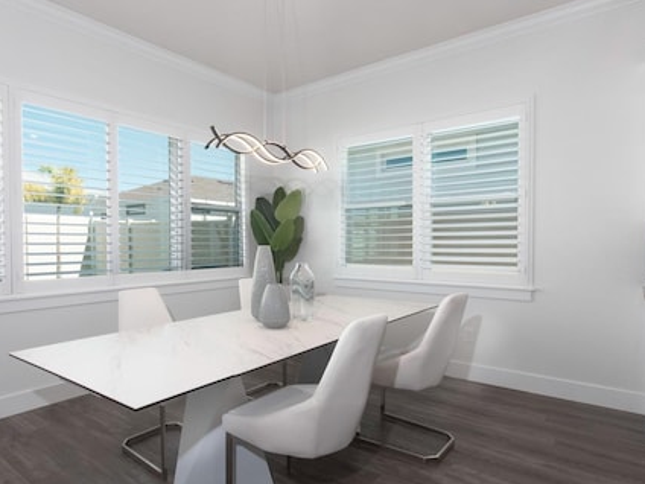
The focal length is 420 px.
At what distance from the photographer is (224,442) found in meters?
1.96

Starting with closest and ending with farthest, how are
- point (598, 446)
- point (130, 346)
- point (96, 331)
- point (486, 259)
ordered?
point (130, 346), point (598, 446), point (96, 331), point (486, 259)

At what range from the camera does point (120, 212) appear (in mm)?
3560

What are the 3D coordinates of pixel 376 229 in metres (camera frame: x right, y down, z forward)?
(0.53, -0.13, 4.56)

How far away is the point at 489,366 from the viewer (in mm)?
3895

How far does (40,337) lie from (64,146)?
1504 millimetres

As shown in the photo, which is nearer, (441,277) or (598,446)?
(598,446)

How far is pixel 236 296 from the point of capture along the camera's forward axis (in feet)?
15.6

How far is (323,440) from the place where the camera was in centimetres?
168

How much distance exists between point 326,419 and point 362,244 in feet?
10.2

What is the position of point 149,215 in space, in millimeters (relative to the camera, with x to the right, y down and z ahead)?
(-1657, -253, 3854)

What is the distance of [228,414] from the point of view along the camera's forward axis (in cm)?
178

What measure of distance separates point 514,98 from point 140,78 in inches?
129

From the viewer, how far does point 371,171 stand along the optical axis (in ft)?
15.1

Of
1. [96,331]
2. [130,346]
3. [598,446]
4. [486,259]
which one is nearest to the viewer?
[130,346]

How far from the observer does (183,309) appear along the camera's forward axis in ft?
13.4

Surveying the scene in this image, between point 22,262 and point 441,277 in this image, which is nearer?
point 22,262

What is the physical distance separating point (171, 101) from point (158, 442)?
3.08 m

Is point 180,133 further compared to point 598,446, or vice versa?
point 180,133

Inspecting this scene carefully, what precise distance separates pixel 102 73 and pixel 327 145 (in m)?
2.43

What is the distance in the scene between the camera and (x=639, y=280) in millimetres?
3359

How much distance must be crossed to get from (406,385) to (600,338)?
6.07ft

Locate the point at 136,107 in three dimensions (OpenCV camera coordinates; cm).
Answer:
(-171, -123, 369)
